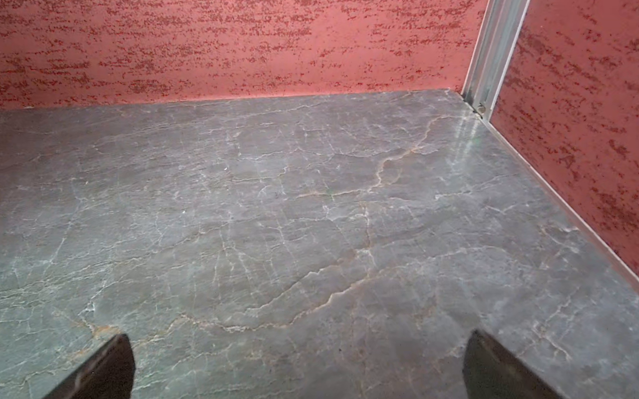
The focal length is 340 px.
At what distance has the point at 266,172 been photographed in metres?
0.329

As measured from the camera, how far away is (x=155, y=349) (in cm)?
20.9

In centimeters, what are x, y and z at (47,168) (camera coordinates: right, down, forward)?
(-27.7, -3.0, 32.3)

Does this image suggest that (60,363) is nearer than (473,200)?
Yes

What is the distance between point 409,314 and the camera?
234 millimetres

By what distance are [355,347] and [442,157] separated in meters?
0.212

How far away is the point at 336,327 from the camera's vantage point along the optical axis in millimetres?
225

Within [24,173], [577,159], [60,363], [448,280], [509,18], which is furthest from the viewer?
[509,18]

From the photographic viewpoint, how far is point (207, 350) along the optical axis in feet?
0.689

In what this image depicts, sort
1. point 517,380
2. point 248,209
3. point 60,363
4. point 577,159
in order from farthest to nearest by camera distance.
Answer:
point 577,159
point 248,209
point 60,363
point 517,380

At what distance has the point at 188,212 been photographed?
11.35 inches

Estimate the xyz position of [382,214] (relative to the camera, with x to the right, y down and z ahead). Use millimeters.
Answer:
(53, 10, 296)

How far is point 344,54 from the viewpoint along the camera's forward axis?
444 mm

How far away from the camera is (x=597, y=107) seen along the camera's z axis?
33.9 centimetres

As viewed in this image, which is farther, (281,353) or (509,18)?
(509,18)

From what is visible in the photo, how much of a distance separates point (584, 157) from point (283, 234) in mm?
313

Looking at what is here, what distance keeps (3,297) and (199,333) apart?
14.3 centimetres

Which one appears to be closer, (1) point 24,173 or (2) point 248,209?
(2) point 248,209

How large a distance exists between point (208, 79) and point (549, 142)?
425mm

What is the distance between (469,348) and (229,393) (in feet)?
0.477

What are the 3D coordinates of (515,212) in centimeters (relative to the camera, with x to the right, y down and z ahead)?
(16.4, 0.8, 30.3)

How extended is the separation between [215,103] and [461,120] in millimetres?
304

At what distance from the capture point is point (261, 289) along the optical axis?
0.790ft
